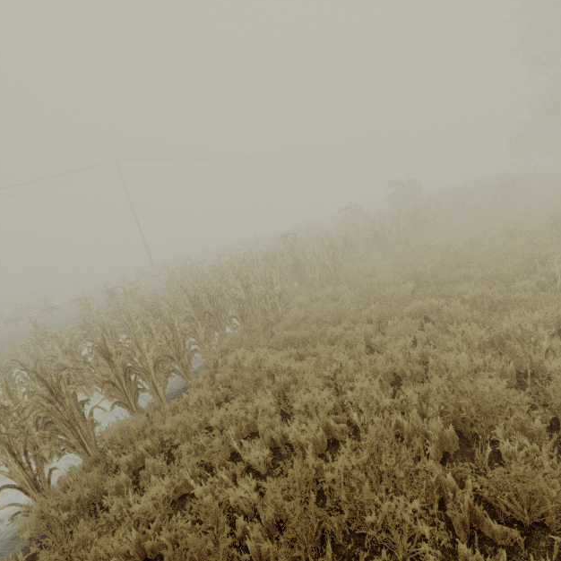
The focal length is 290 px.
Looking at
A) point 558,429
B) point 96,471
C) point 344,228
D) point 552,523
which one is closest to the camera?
point 552,523

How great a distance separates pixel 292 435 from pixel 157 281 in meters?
26.1

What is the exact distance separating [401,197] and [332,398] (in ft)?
76.4

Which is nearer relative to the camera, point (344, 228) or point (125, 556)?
point (125, 556)

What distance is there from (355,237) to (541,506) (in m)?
13.6

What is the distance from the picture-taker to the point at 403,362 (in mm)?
4792

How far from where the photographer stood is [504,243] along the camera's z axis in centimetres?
960

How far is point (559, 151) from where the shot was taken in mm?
23910

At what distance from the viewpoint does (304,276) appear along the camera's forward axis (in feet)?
38.5

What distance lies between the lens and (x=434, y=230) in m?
14.4

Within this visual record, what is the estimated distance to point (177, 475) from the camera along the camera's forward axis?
3778mm

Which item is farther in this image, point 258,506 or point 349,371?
point 349,371

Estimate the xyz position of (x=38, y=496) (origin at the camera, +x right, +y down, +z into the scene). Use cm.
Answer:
(-311, 278, 368)

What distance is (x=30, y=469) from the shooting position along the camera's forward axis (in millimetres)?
3623

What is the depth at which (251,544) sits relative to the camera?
273cm

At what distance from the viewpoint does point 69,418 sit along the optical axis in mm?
4731

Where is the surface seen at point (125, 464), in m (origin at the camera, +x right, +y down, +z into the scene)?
(-2.28, 2.70, 4.20)

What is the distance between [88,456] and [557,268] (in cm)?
1002

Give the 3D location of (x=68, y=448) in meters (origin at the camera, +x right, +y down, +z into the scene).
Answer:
(-3.41, 2.71, 4.61)

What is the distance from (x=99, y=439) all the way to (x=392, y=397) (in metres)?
4.88

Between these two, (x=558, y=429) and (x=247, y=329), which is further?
(x=247, y=329)

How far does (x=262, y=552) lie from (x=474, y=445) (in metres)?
2.50

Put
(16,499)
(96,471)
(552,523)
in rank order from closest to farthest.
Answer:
1. (552,523)
2. (96,471)
3. (16,499)
